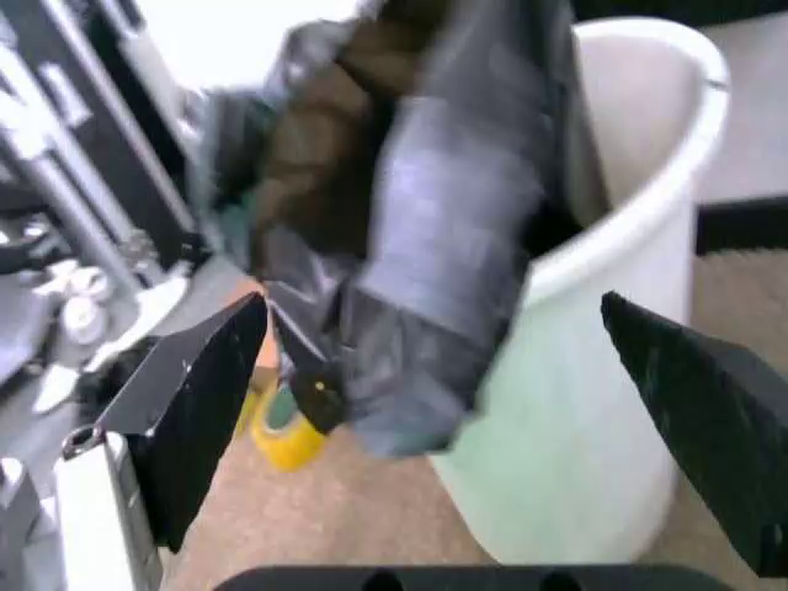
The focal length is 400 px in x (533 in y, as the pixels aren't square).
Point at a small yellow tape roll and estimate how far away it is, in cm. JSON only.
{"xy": [286, 437], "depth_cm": 54.9}
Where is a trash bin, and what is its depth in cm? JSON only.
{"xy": [559, 477], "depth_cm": 24.9}
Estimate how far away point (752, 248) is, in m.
0.445
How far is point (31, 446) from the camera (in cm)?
104.3
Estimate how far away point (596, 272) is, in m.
0.178
